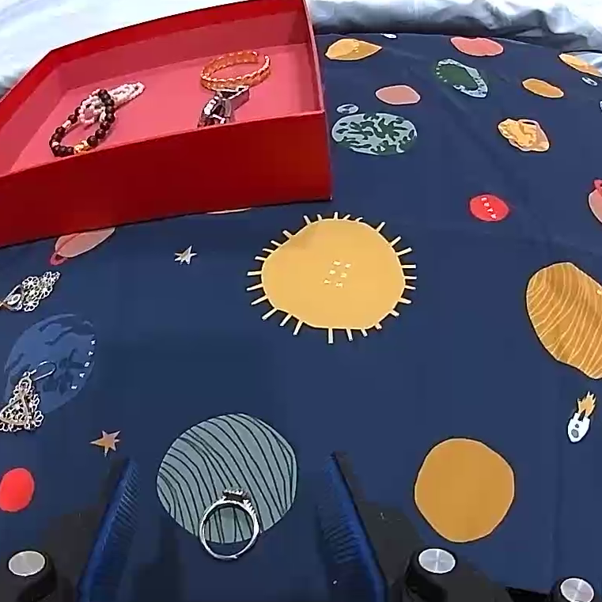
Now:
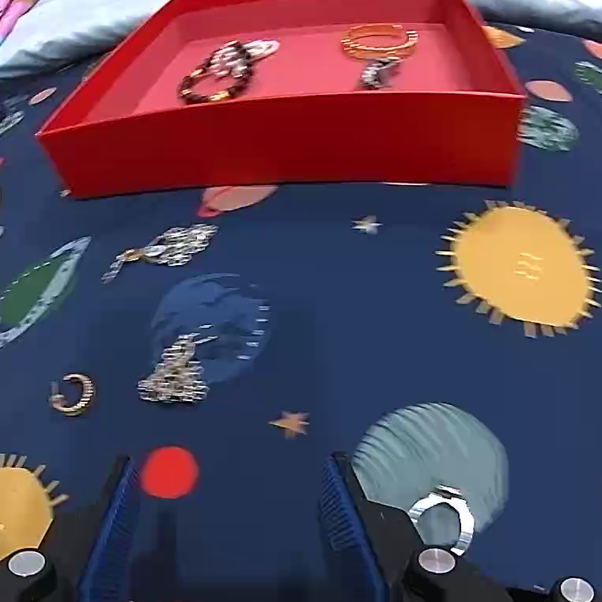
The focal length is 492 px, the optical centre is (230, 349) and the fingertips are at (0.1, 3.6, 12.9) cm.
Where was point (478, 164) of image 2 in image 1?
[299, 182]
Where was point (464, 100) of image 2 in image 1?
[285, 123]
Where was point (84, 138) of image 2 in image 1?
out of view
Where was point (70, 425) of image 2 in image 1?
out of view
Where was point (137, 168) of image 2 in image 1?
out of view
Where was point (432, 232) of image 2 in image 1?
[246, 254]
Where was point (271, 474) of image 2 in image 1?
[90, 487]
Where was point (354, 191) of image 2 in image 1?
[184, 223]
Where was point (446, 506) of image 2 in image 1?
[236, 507]
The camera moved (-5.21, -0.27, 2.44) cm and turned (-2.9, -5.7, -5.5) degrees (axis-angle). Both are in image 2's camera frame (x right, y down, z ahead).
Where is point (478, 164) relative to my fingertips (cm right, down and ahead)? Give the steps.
Same point in image 1: (299, 182)
Lens distortion: too large to triangulate
Depth by eye ≈ 19.0 cm
Right of the camera ≈ 11.2 cm
Down from the camera ≈ -8.3 cm
From the fingertips = (right, down, depth) - fingertips = (11.2, -8.3, 19.0) - (0.1, 3.6, 12.9) = (11.1, -11.9, 6.1) cm
Is that point where the fingertips would close? no
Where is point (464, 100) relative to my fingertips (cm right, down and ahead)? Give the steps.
Same point in image 1: (285, 123)
Lens distortion: too large to triangulate
Depth by eye ≈ 16.5 cm
Right of the camera ≈ 9.6 cm
Down from the camera ≈ -10.2 cm
From the fingertips = (right, down, depth) - fingertips = (9.6, -10.2, 16.5) - (0.1, 3.6, 12.9) = (9.5, -13.8, 3.6) cm
Is that point where the fingertips would close? no
